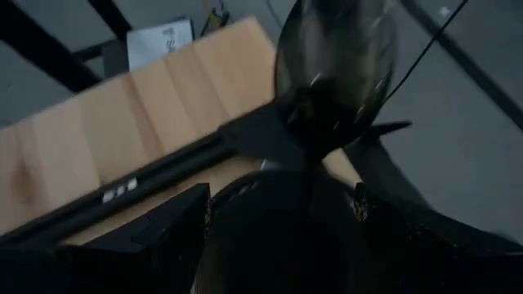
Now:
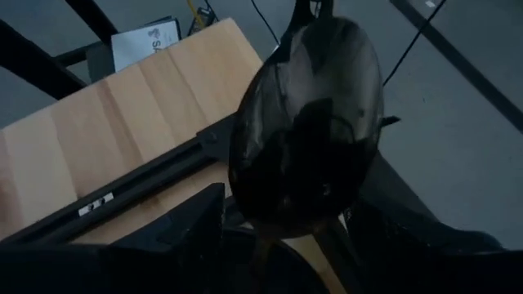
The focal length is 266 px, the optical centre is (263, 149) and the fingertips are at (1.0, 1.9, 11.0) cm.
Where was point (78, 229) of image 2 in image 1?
[102, 214]
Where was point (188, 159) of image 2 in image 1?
[209, 151]
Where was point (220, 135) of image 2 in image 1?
[241, 130]
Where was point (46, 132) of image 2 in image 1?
[72, 122]
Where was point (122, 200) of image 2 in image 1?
[144, 189]
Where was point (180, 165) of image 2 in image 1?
[202, 156]
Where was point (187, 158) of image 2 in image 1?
[209, 150]
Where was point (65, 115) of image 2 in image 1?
[91, 107]
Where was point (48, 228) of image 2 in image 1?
[72, 213]
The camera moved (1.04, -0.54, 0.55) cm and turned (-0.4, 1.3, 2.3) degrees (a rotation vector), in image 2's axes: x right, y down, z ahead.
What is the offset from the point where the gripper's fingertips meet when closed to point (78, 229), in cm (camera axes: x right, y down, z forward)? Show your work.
Same point in image 1: (102, 214)
Lens distortion: small
Without the rotation = (102, 214) rotated by (0.4, -1.3, -2.3) degrees = (97, 220)
Disparity in x = 97 - 78 = 19 px
Pixels from centre = 97 - 263 = -166 px
Depth = (focal length · move right - pixels from centre · move ahead) / disparity = (266 · 1.04 - (-166) · 0.55) / 19 = (276.64 - (-91.3)) / 19 = 367.94 / 19 = 19.4 cm
Right of the camera ≈ -13.7 cm
Down from the camera ≈ 5.9 cm
Offset = (right, down, depth) - fingertips = (-13.7, 5.9, 19.4) - (1.0, 1.9, 11.0) = (-14.7, 4.0, 8.4) cm
Between the fingers? no
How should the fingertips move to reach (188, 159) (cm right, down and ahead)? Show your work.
Same point in image 1: (209, 151)
Lens distortion: small
Without the rotation = (209, 151) rotated by (0.4, -1.3, -2.3) degrees = (203, 151)
Disparity in x = 203 - 188 = 15 px
Pixels from centre = 203 - 263 = -60 px
Depth = (focal length · move right - pixels from centre · move ahead) / disparity = (266 · 1.04 - (-60) · 0.55) / 15 = (276.64 - (-33)) / 15 = 309.64 / 15 = 20.6 cm
Right of the camera = (x - centre x) · depth / focal length = (188 - 263) · 20.6 / 266 = -5.8 cm
Down from the camera = (y - centre y) · depth / focal length = (159 - 149) · 20.6 / 266 = 0.8 cm
Offset = (right, down, depth) - fingertips = (-5.8, 0.8, 20.6) - (1.0, 1.9, 11.0) = (-6.8, -1.1, 9.6) cm
Between the fingers? no
